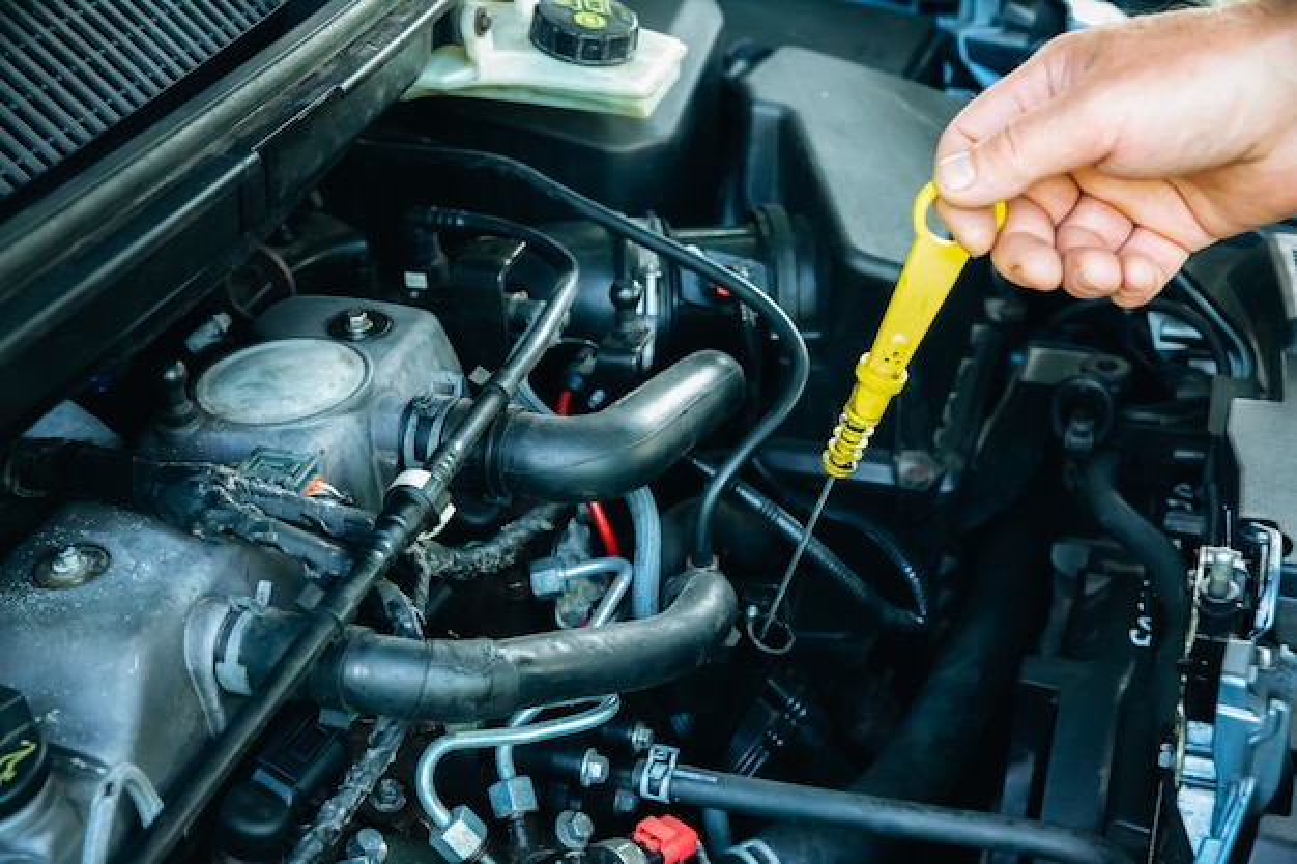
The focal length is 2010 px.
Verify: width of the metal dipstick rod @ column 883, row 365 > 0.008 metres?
Yes.

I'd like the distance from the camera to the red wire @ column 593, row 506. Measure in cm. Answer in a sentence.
From where the picture was taken, the red wire @ column 593, row 506 is about 88.2 centimetres away.

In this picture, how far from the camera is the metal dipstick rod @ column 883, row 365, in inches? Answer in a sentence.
In this image, the depth of the metal dipstick rod @ column 883, row 365 is roughly 31.1 inches.

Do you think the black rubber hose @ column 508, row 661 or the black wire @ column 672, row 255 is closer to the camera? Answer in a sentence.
Of the black rubber hose @ column 508, row 661 and the black wire @ column 672, row 255, the camera is closer to the black rubber hose.

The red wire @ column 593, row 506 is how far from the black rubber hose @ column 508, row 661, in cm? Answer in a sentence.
The Euclidean distance from the black rubber hose @ column 508, row 661 to the red wire @ column 593, row 506 measures 18.2 centimetres.

